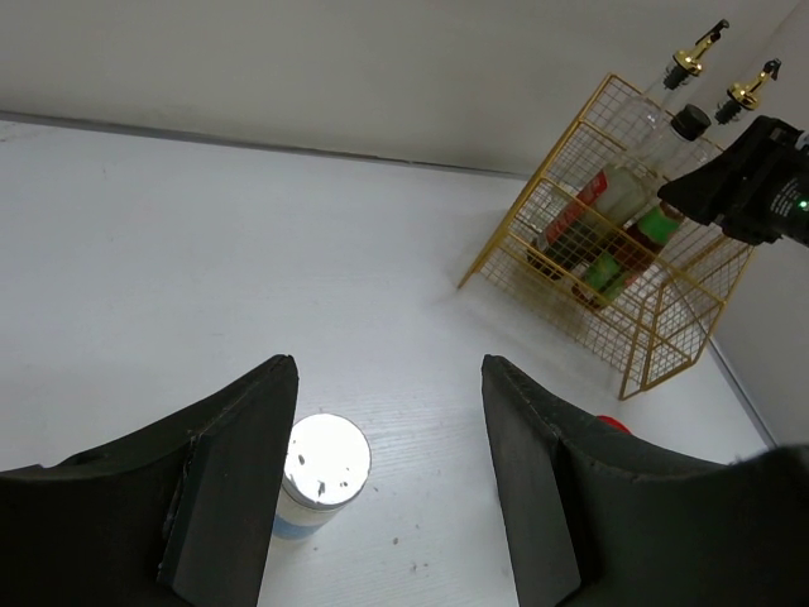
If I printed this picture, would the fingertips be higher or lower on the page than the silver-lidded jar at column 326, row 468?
In the picture, the fingertips appear higher than the silver-lidded jar at column 326, row 468.
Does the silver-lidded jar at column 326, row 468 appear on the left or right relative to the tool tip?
Hmm, left.
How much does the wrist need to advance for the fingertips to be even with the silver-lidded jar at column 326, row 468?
Roughly 29 millimetres.
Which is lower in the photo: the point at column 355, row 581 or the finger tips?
In the photo, the point at column 355, row 581 appears lower than the finger tips.
